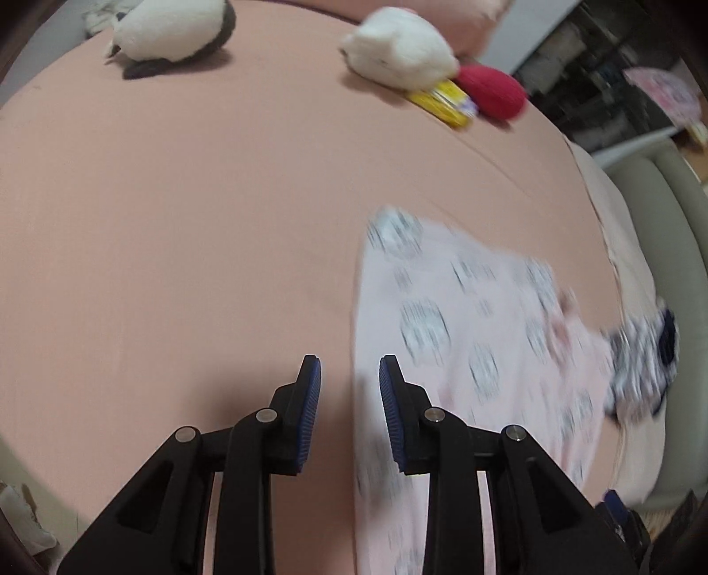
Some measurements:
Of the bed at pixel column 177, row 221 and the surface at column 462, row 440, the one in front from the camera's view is the surface at column 462, row 440.
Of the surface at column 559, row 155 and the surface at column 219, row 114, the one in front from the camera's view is the surface at column 219, row 114.
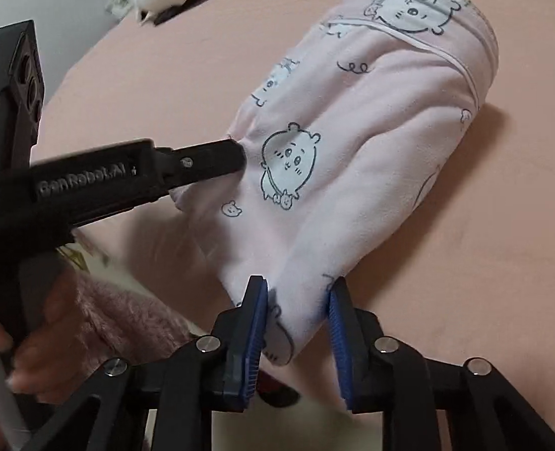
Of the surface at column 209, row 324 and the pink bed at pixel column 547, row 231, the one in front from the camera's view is the pink bed at pixel column 547, row 231.
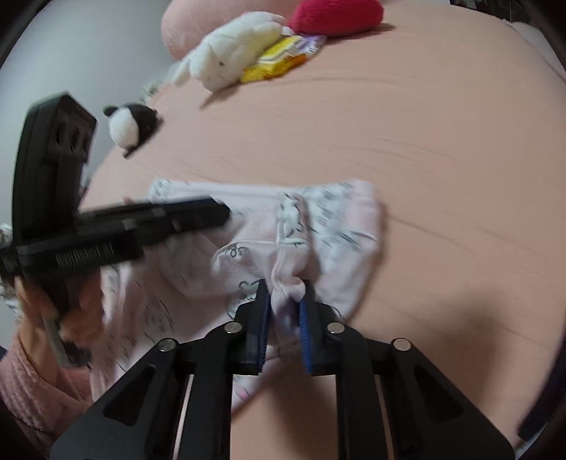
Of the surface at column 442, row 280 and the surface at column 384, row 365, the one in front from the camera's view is the surface at column 384, row 365.
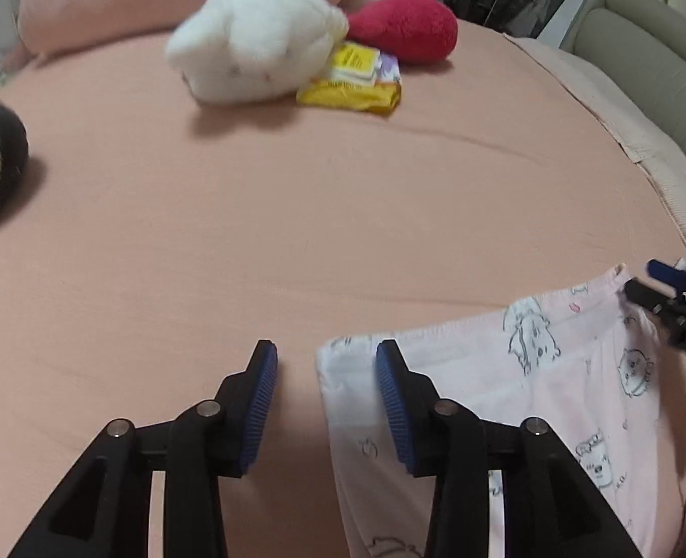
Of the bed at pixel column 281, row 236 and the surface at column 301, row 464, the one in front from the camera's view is the surface at column 301, row 464.
